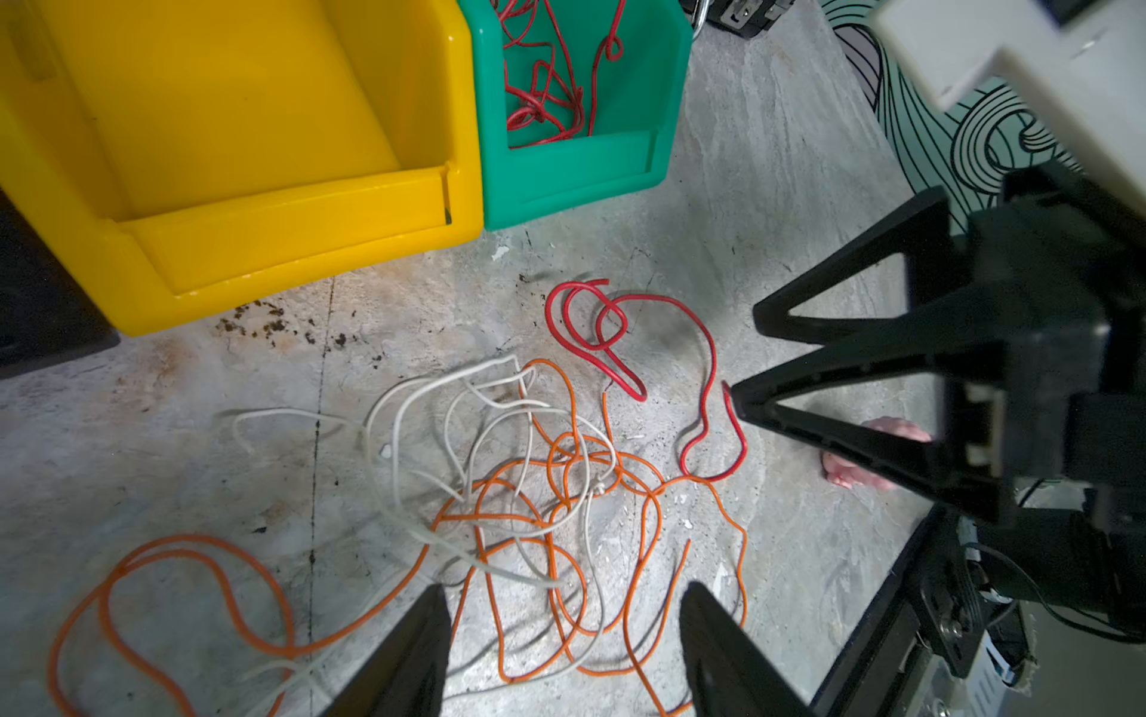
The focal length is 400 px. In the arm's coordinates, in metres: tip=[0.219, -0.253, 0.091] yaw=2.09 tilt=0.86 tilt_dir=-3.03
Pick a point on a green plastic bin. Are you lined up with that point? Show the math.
Green plastic bin: at (551, 177)
Where the gripper would land if lowered straight down: (476, 560)
Gap right in the picture ~ 0.015 m
Gap up in the picture ~ 0.153 m
Picture right, in the arm's axes = (cos(yaw), sin(yaw)) = (cos(2.09), sin(2.09)) = (-0.496, 0.868)
Picture up, in the arm's axes = (-sin(yaw), cos(yaw)) = (-0.868, -0.496)
Move = gap right * picture right + gap up * picture up = 0.015 * (-0.496, 0.868) + 0.153 * (-0.868, -0.496) = (-0.140, -0.063) m
Target = tip + move = (0.219, -0.253) + (-0.140, -0.063) = (0.079, -0.316) m
Distance to move = sqrt((-0.140)**2 + (-0.063)**2) = 0.154 m
Lined up (within 0.02 m)? 0.154 >= 0.02, so no
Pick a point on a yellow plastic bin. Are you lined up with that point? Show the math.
Yellow plastic bin: at (240, 147)
Where the gripper would land if lowered straight down: (476, 560)
Gap right in the picture ~ -0.107 m
Gap up in the picture ~ 0.150 m
Picture right, in the arm's axes = (cos(yaw), sin(yaw)) = (cos(2.09), sin(2.09)) = (-0.496, 0.868)
Picture up, in the arm's axes = (-sin(yaw), cos(yaw)) = (-0.868, -0.496)
Move = gap right * picture right + gap up * picture up = -0.107 * (-0.496, 0.868) + 0.150 * (-0.868, -0.496) = (-0.077, -0.167) m
Target = tip + move = (0.219, -0.253) + (-0.077, -0.167) = (0.142, -0.420) m
Distance to move = sqrt((-0.077)**2 + (-0.167)**2) = 0.184 m
Lined up (within 0.02 m)? 0.184 >= 0.02, so no
